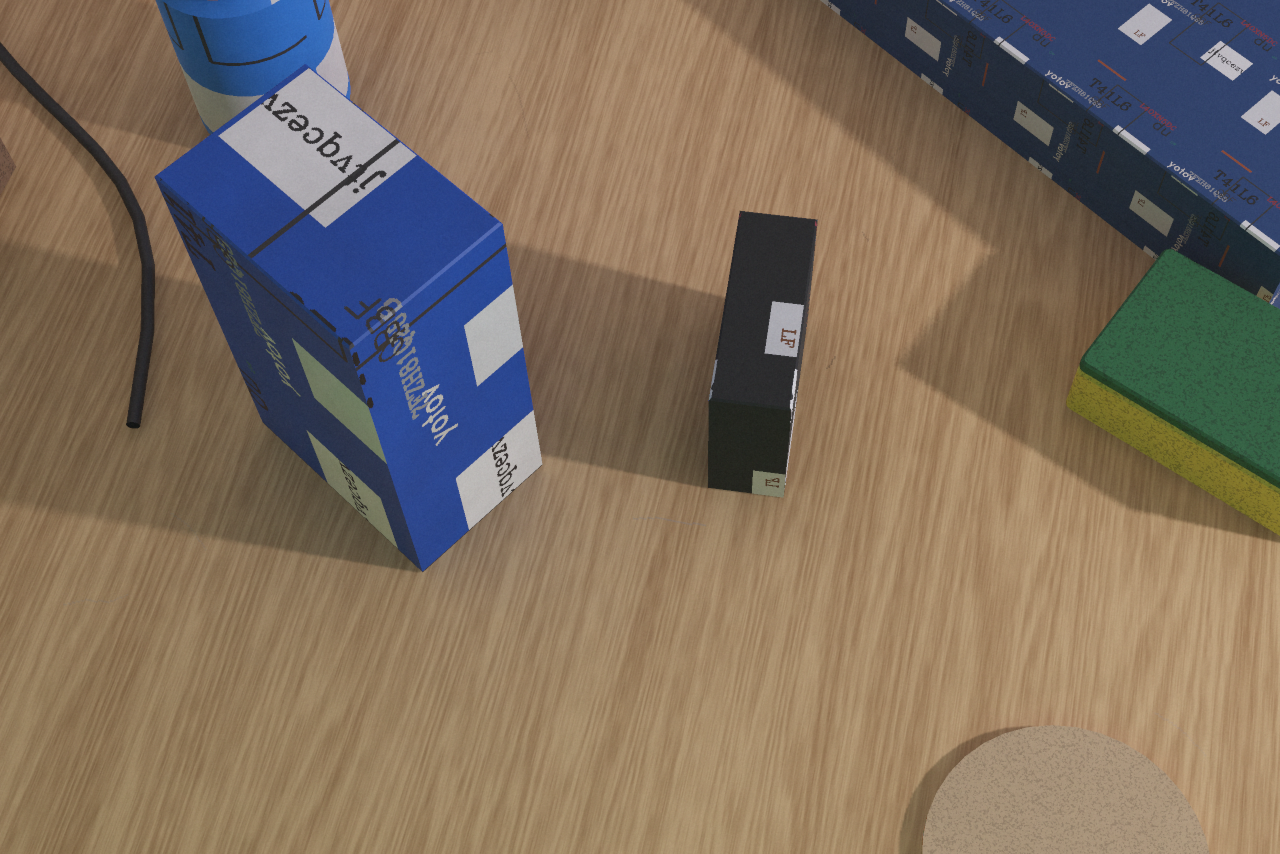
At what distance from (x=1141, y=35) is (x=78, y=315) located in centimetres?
44.2

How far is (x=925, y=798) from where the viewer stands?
0.609m

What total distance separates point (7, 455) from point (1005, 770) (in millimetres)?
394

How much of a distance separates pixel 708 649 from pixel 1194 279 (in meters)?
0.232

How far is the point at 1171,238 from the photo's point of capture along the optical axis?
0.696 m

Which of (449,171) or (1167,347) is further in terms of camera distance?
(449,171)

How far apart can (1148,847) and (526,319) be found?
307 mm

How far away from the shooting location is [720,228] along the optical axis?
72.7 centimetres

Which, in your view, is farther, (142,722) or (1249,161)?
(1249,161)

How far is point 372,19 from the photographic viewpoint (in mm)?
788

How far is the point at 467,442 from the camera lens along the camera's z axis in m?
0.614

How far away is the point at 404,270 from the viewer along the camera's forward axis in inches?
20.85

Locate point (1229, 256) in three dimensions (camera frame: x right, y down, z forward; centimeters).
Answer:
(22.5, -6.5, 67.5)

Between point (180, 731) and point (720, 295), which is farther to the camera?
point (720, 295)

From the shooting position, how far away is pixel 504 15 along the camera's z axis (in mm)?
787

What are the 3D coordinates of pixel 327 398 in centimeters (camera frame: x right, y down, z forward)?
(-10.3, -0.9, 57.9)

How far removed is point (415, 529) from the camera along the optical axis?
62.7 cm
